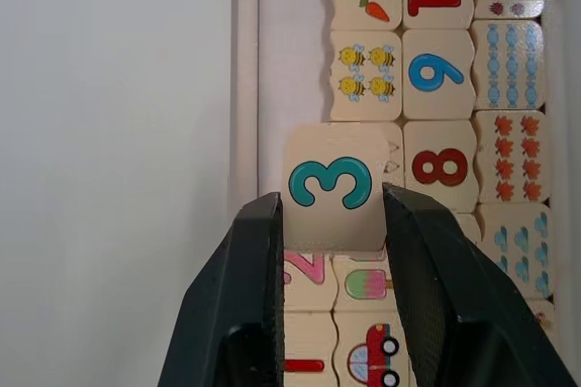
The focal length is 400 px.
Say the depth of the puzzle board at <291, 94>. about 157 mm
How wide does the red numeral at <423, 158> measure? about 11 mm
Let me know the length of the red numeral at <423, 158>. about 21 mm
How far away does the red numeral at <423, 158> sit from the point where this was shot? about 154 mm
